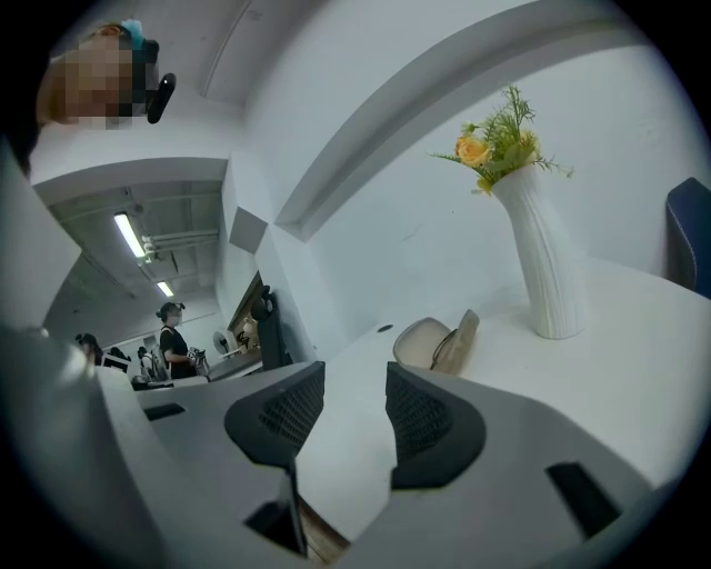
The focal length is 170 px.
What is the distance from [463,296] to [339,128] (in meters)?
0.741

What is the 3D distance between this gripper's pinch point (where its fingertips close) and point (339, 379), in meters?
0.318

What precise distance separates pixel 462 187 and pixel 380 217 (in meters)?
0.321

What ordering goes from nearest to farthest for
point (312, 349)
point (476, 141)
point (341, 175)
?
1. point (476, 141)
2. point (341, 175)
3. point (312, 349)

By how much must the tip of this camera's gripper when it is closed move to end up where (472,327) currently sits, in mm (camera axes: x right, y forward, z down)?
(198, 131, 25)

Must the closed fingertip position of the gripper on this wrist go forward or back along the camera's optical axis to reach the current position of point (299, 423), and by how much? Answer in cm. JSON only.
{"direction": "back", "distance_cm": 3.0}

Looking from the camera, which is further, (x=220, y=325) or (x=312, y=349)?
(x=220, y=325)

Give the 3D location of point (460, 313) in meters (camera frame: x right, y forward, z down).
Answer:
(0.299, 0.431, 0.097)

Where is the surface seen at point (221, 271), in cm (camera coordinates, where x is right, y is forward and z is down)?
(-261.2, 274.0, -16.2)

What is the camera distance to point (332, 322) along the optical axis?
933 millimetres

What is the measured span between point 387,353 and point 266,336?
801mm

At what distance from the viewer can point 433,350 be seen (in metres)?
0.255

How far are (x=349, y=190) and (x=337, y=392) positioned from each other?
76.3 centimetres

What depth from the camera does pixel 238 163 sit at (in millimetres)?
846

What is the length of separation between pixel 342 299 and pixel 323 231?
1.238ft

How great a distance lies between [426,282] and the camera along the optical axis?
58.6 cm

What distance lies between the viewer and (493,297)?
16.16 inches

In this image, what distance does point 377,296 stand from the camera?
0.736m

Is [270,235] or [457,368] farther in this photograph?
[270,235]

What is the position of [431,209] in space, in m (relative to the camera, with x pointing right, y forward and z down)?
(0.258, 0.520, -0.242)

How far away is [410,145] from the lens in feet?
1.652

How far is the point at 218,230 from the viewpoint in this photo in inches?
95.18

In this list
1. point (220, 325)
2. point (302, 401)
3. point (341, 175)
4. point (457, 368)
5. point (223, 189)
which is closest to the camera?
point (302, 401)

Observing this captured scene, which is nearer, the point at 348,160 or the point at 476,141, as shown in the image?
the point at 476,141

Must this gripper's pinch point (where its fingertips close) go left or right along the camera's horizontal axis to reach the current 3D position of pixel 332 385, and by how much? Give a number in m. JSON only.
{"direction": "left", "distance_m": 0.047}

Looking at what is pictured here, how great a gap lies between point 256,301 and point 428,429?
109.5 cm

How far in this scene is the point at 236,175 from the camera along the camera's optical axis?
818mm
